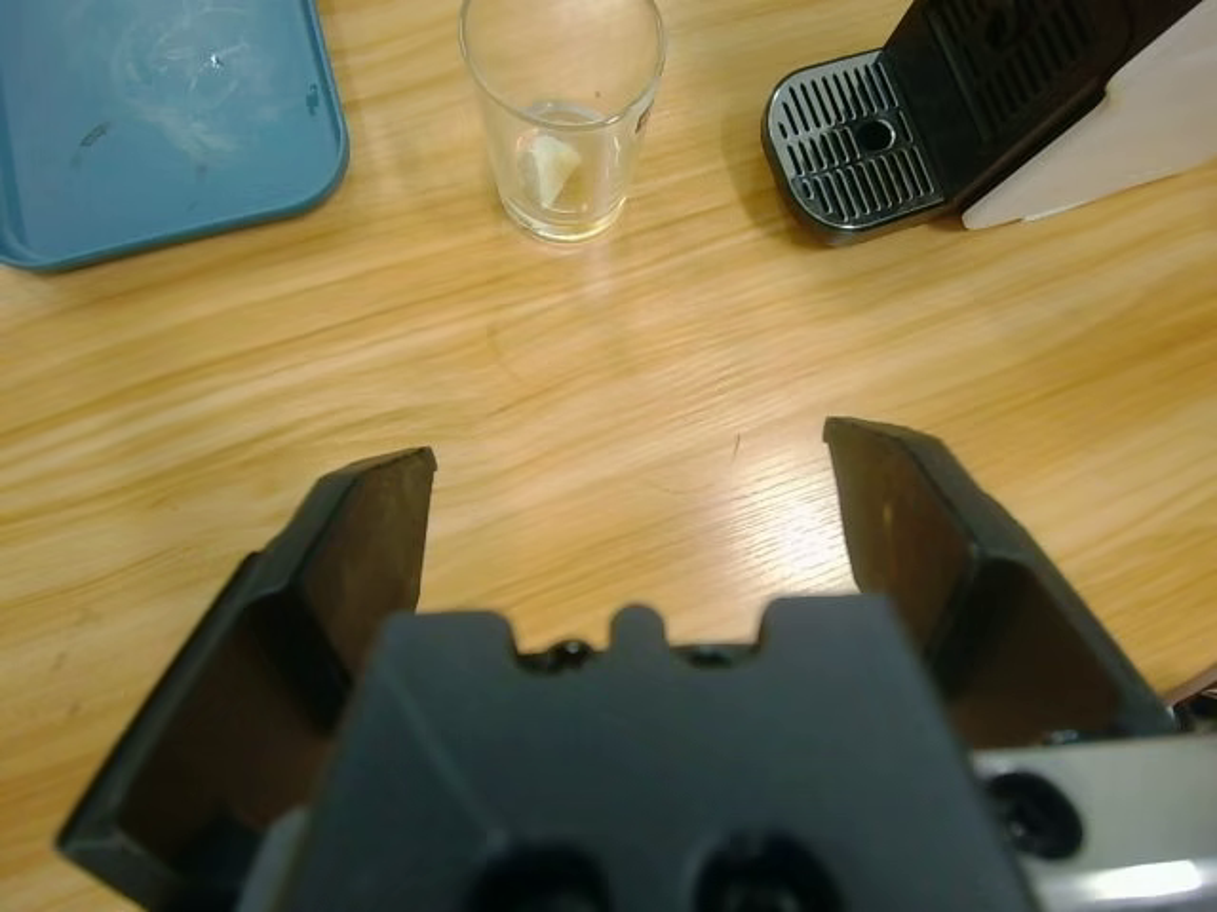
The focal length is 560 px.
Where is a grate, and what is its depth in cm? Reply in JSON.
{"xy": [843, 141], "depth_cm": 27.0}
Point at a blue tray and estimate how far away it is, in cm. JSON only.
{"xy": [162, 122], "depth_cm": 25.6}
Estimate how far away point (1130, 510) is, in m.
0.30
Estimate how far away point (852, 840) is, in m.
0.04
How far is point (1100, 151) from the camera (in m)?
0.24
